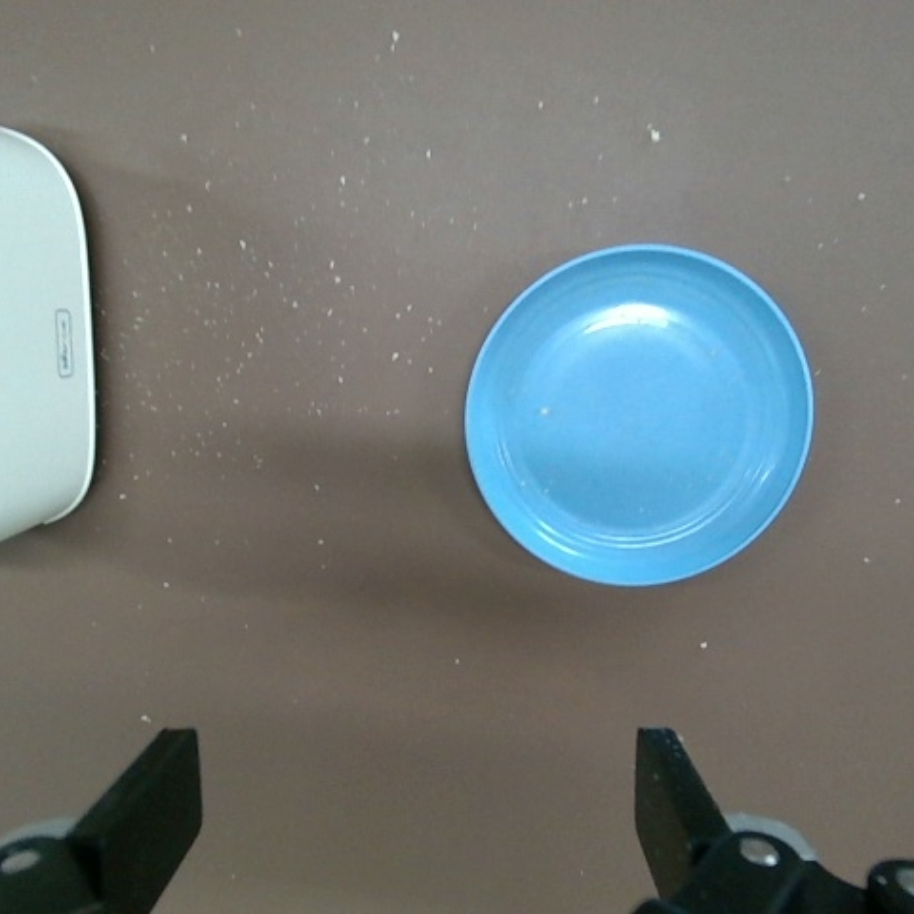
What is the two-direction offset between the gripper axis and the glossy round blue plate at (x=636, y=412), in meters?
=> right 0.111 m and up 0.069 m
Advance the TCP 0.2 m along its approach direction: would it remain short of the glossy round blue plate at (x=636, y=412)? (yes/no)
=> yes
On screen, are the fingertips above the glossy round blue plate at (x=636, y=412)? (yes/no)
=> no
